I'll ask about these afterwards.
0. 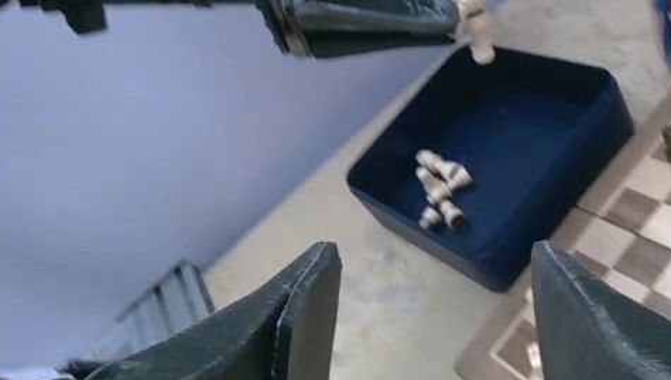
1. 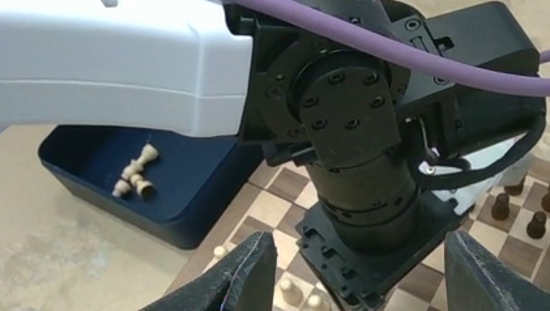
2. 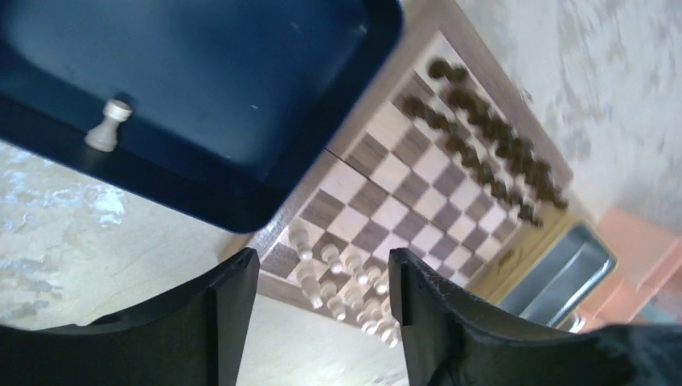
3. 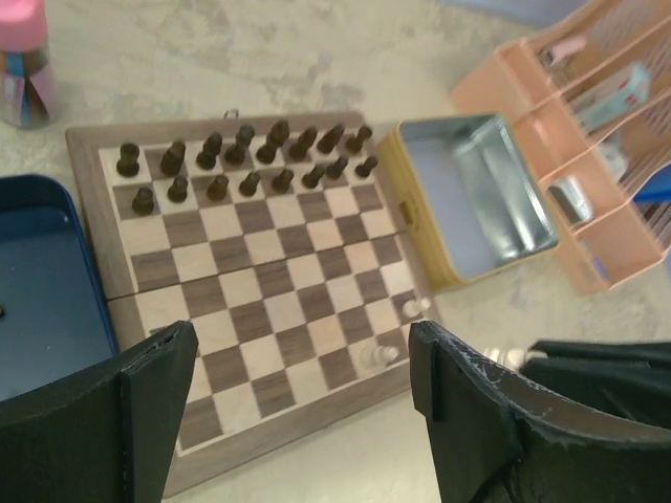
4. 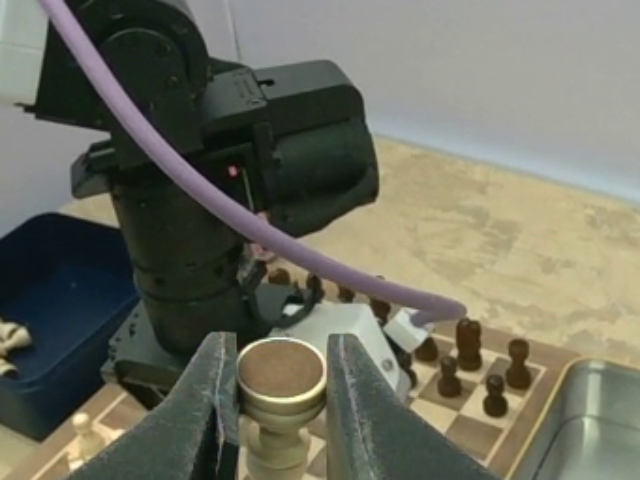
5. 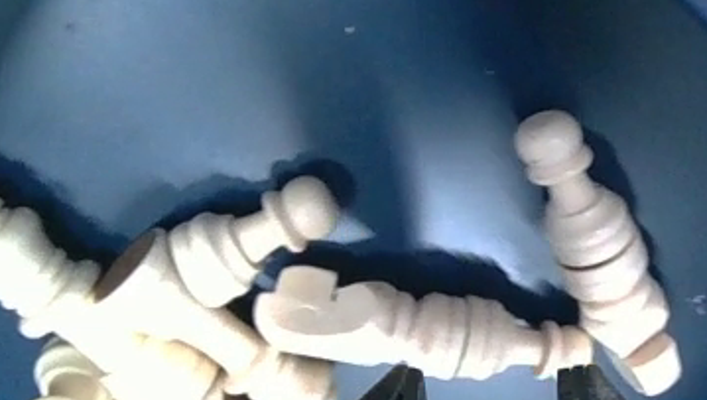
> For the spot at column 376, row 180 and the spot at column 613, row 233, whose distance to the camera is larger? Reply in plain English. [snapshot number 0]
Given the spot at column 376, row 180 and the spot at column 613, row 233, the farther one from the lens is the spot at column 376, row 180.
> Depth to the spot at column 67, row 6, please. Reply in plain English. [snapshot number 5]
From where the picture was taken, the spot at column 67, row 6 is about 14.7 centimeters away.
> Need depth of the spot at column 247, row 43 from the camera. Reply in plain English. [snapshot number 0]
Measured from the camera, the spot at column 247, row 43 is 63.7 centimeters away.
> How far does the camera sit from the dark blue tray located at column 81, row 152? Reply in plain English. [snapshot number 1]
The camera sees the dark blue tray located at column 81, row 152 at a depth of 63.5 centimeters.
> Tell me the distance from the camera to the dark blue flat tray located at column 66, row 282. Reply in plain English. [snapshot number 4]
The camera depth at the dark blue flat tray located at column 66, row 282 is 74.1 centimeters.
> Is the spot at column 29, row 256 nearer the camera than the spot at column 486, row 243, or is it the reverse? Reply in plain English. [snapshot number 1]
Between the spot at column 486, row 243 and the spot at column 29, row 256, the nearer to the camera turns out to be the spot at column 486, row 243.
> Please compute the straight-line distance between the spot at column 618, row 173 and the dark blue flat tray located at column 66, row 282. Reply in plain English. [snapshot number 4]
The distance of the spot at column 618, row 173 from the dark blue flat tray located at column 66, row 282 is about 52.0 centimeters.
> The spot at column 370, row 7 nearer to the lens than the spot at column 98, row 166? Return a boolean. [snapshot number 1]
true
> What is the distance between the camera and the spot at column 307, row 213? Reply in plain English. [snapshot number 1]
The spot at column 307, row 213 is at a depth of 36.8 centimeters.
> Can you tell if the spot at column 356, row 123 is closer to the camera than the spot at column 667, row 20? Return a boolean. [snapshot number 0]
false
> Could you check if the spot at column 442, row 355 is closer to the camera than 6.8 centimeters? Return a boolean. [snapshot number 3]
false
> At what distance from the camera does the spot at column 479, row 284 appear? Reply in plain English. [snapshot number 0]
Looking through the camera, the spot at column 479, row 284 is about 46.1 centimeters away.
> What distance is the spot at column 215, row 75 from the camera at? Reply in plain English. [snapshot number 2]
The camera depth at the spot at column 215, row 75 is 23.6 centimeters.
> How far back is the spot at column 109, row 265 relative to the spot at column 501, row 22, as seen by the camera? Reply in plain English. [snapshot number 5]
The depth gap between the spot at column 501, row 22 and the farther spot at column 109, row 265 is 2.7 centimeters.
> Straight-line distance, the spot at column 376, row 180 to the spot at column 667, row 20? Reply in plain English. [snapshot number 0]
The distance of the spot at column 376, row 180 from the spot at column 667, row 20 is about 27.7 centimeters.
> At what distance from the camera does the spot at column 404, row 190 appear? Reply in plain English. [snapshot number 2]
The spot at column 404, row 190 appears at a camera distance of 31.6 centimeters.
